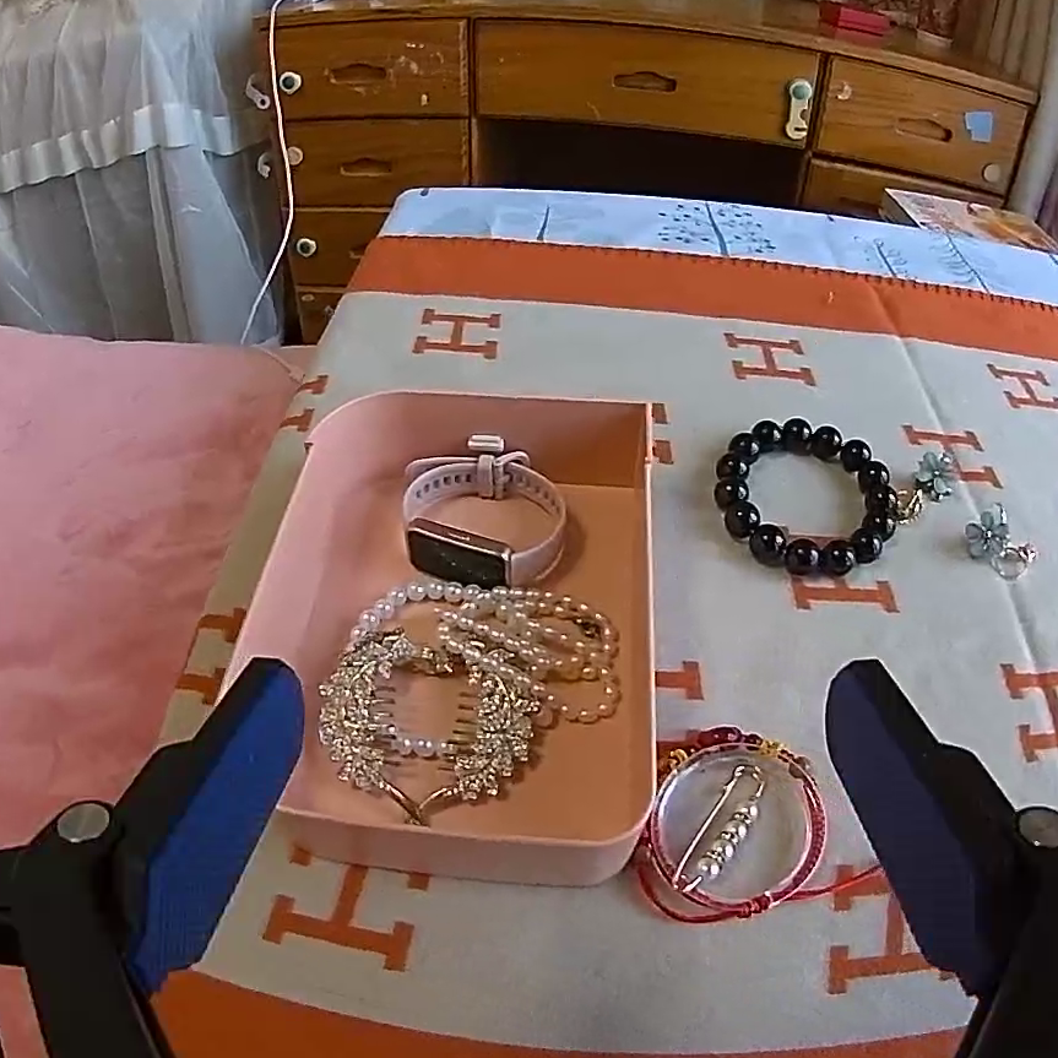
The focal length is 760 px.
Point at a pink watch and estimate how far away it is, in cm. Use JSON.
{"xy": [454, 554], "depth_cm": 28.0}
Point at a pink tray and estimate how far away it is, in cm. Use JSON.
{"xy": [570, 814], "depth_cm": 22.4}
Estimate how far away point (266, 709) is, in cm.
9.9
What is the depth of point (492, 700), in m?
0.241
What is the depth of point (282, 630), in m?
0.248
